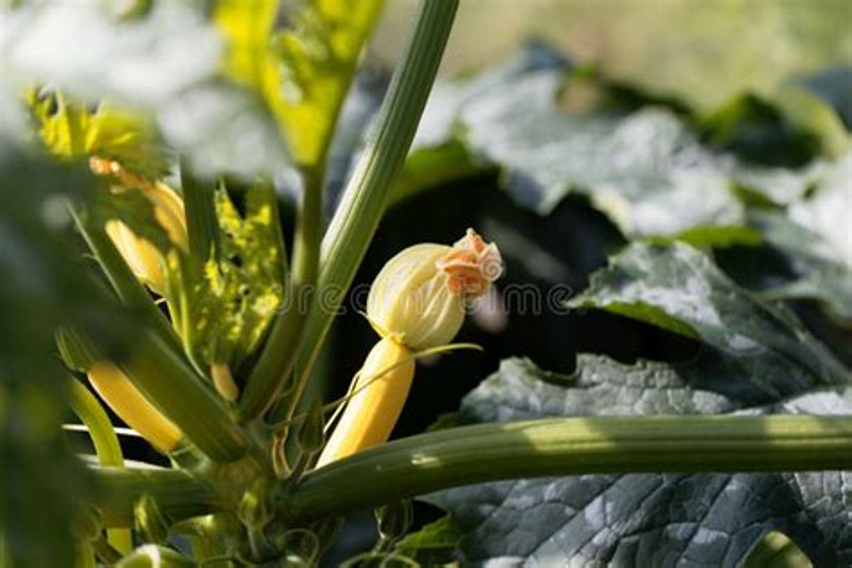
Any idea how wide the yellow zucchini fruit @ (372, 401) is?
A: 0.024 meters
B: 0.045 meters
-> A: 0.024 meters
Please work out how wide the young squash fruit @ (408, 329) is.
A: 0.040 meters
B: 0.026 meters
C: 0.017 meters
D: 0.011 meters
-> A: 0.040 meters
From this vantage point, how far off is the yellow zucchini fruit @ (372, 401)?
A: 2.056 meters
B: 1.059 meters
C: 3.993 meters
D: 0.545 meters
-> B: 1.059 meters
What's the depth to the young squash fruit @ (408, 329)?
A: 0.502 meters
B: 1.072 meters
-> B: 1.072 meters
